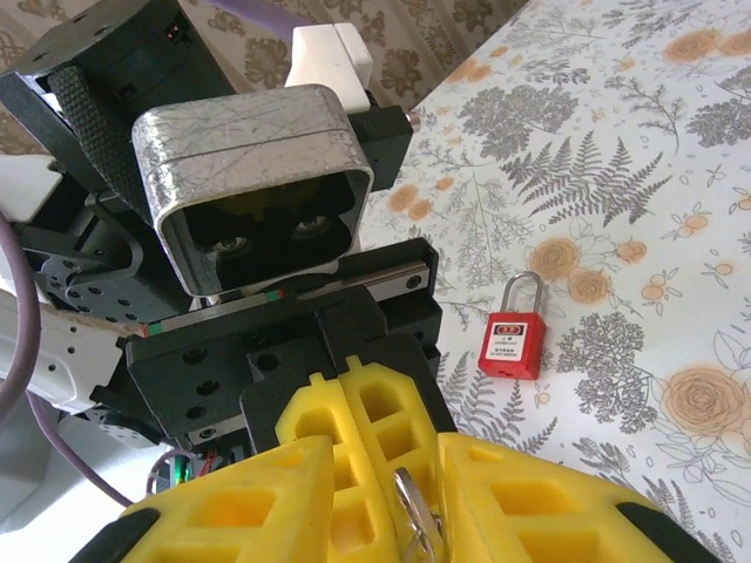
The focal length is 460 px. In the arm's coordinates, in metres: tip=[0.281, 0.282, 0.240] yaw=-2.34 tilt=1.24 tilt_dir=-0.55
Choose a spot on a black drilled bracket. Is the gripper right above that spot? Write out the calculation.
Black drilled bracket: pixel (211, 375)
Where the gripper would land: (416, 474)
Error right in the image ≈ -0.053 m
Error up in the image ≈ 0.033 m
Image right, in the arm's axes = (cos(yaw), sin(yaw)) = (cos(-2.34), sin(-2.34)) = (-0.696, -0.718)
Image up, in the arm's axes = (-sin(yaw), cos(yaw)) = (0.718, -0.696)
Move = error right × image right + error up × image up = -0.053 × (-0.696, -0.718) + 0.033 × (0.718, -0.696) = (0.061, 0.015) m
Target = tip + move = (0.281, 0.282) + (0.061, 0.015) = (0.342, 0.297) m
Length of the move = √(0.061² + 0.015²) = 0.063 m
Lined up (within 0.02 m)? 0.063 ≥ 0.02, so no
